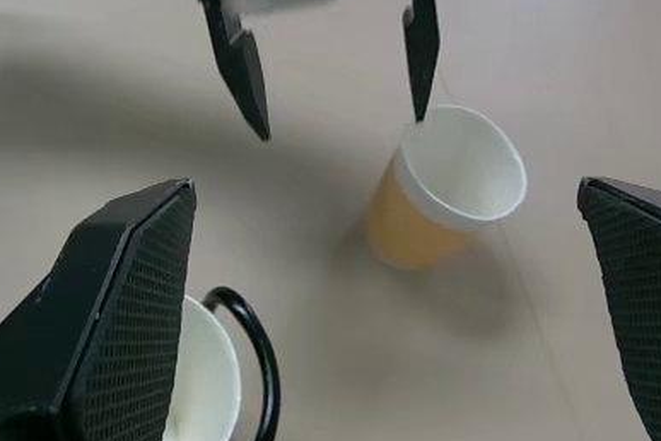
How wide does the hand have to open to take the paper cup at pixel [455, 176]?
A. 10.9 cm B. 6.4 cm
B

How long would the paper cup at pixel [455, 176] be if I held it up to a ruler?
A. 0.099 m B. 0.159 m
A

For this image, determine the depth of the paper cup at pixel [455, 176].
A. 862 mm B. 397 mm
B

